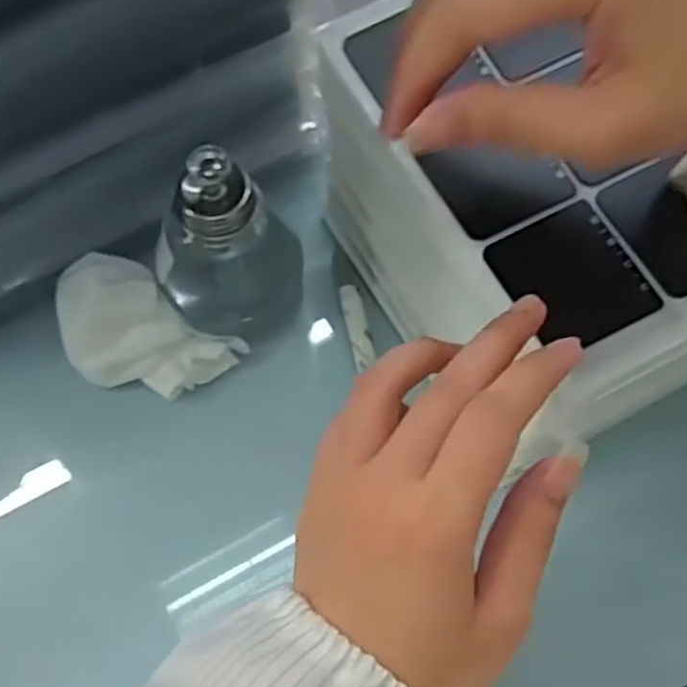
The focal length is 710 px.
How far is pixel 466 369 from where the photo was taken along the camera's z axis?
243 mm

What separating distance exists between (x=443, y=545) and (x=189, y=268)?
240 millimetres

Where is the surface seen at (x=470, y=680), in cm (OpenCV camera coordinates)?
(3.9, 10.4, 21.0)

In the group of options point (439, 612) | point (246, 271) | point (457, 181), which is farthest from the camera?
point (246, 271)

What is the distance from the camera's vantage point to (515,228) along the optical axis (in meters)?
0.311

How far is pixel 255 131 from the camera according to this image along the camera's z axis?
0.430 m

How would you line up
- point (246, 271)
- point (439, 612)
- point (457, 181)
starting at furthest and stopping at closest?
point (246, 271)
point (457, 181)
point (439, 612)

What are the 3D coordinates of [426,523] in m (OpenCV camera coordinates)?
(0.024, 0.054, 0.209)

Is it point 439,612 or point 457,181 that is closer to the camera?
point 439,612

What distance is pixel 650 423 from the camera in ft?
1.324

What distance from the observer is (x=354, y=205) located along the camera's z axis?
0.401 metres

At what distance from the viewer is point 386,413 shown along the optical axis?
0.794 feet

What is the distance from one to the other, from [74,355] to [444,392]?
22.8cm

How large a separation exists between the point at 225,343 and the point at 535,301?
190 millimetres

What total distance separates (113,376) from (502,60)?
0.242 m

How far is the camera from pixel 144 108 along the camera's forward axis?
36.9 centimetres

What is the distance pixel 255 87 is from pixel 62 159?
4.35 inches

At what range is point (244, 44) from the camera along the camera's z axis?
0.377 meters

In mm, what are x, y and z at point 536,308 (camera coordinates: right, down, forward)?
(66, -10, 263)

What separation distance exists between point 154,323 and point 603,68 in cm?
24.2

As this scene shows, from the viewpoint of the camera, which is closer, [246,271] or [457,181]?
[457,181]

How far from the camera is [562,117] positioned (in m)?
0.240
